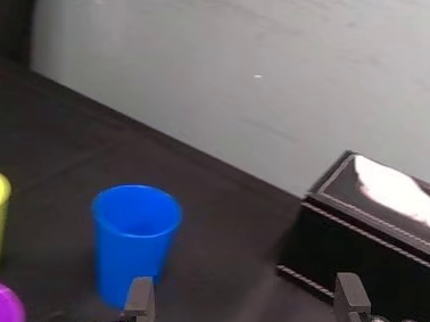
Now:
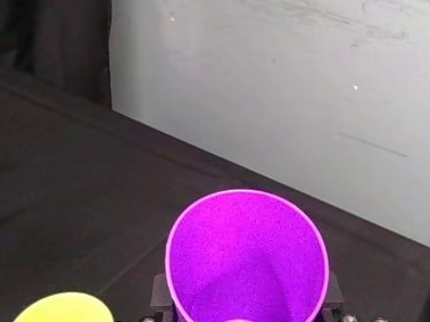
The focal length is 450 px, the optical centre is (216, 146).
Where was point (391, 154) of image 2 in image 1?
[284, 138]
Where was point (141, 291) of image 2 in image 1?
[38, 202]
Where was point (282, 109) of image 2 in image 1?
[193, 93]
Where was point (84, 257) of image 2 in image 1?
out of view
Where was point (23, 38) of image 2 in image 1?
out of view
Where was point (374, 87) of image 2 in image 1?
[273, 76]
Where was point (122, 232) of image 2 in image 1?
[26, 159]
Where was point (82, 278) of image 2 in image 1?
out of view
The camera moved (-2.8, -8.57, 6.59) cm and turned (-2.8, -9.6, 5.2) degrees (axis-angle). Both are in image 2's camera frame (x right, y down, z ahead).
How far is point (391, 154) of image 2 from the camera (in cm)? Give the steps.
Match in image 1: (284, 138)
Lens distortion: small
Corrected for the turn = (284, 138) rotated by (2.8, 9.6, -5.2) degrees = (362, 105)
Parallax in y = 105 - 154 = -49 px
Pixels from centre = 105 - 146 = -41 px
Depth = (focal length * move down - pixels from centre * move ahead) / parallax = (450 * (-8.57) - (-41) * 6.59) / (-49) = (-3856.5 - (-270.19)) / (-49) = -3586.31 / (-49) = 73.2 cm
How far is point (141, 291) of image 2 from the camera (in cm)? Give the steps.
Match in image 1: (38, 202)
Lens distortion: small
Corrected for the turn = (38, 202) rotated by (2.8, 9.6, -5.2) degrees = (126, 189)
Parallax in y = 189 - 291 = -102 px
Pixels from centre = 189 - 146 = 43 px
Depth = (focal length * move down - pixels from centre * move ahead) / parallax = (450 * (-8.57) - 43 * 6.59) / (-102) = (-3856.5 - 283.37) / (-102) = -4139.87 / (-102) = 40.6 cm
